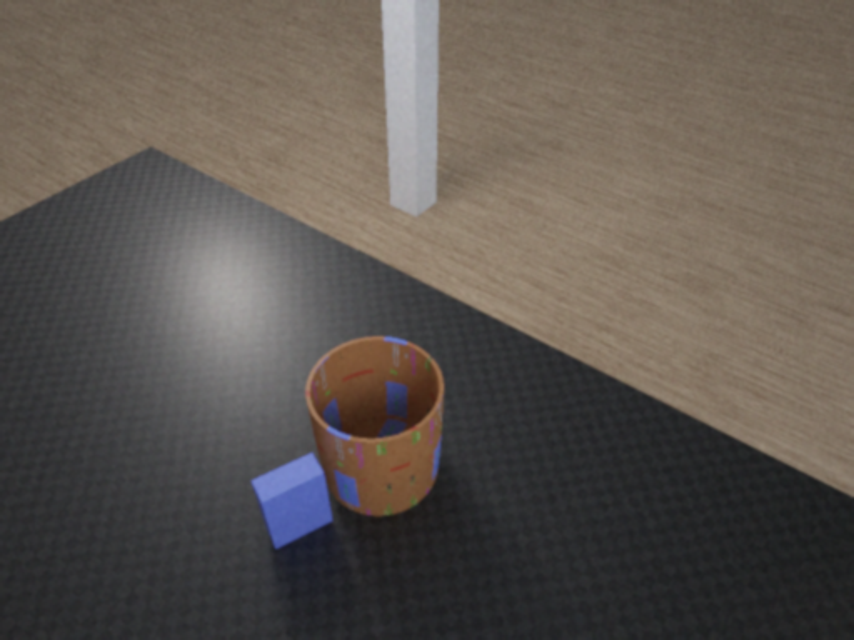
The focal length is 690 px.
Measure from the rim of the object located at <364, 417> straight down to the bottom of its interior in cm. 12.6 centimeters
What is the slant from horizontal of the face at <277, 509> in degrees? 90°
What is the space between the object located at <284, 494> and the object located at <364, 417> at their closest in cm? 1.0 centimeters
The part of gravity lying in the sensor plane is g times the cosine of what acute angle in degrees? 44°
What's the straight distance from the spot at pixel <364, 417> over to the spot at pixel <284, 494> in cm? 16.9 centimeters
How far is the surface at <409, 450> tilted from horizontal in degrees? 89°
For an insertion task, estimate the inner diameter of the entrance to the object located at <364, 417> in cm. 12.3 centimeters
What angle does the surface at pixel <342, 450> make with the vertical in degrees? 1°
